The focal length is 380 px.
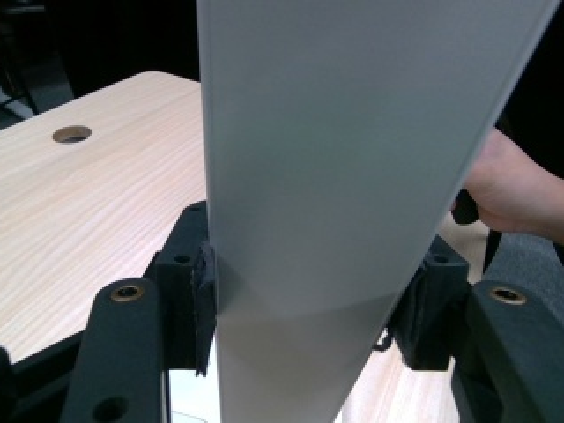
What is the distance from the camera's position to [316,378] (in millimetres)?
112

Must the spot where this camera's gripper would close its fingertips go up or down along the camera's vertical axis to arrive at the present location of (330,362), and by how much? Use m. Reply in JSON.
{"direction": "down", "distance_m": 0.033}

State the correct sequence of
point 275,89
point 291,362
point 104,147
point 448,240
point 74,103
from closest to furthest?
1. point 275,89
2. point 291,362
3. point 448,240
4. point 104,147
5. point 74,103

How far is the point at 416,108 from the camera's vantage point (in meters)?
0.06

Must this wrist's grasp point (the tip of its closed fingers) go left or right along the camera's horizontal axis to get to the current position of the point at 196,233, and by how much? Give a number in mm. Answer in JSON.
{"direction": "left", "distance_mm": 24}

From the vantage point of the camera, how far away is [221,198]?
75 mm

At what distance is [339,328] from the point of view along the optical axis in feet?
0.31

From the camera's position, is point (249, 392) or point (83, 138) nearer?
point (249, 392)

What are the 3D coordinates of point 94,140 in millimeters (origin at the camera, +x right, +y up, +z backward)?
(-248, 94, -491)

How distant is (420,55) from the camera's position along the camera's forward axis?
0.06 m

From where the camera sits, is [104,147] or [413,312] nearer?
[413,312]

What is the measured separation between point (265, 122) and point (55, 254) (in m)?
0.34

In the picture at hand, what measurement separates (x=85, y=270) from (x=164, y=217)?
0.09m

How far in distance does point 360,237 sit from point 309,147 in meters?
0.02

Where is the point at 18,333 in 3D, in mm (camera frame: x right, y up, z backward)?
(-198, -92, -276)

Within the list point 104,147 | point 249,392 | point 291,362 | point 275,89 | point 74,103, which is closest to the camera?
point 275,89

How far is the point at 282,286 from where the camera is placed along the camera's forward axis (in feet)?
0.28

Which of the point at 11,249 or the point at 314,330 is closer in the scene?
the point at 314,330

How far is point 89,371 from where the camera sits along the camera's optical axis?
0.168ft

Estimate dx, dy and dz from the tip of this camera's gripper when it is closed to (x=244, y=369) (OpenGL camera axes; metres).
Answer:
(-0.015, -0.040, -0.002)

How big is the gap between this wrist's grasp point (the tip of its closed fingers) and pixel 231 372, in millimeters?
48

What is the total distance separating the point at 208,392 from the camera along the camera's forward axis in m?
0.26

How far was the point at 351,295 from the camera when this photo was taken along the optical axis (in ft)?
0.28

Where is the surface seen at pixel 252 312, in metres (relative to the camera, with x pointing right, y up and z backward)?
(-0.007, -0.025, -0.094)

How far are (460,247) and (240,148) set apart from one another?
0.39m

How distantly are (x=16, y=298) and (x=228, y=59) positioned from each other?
0.33 m

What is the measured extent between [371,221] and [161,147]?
1.521ft
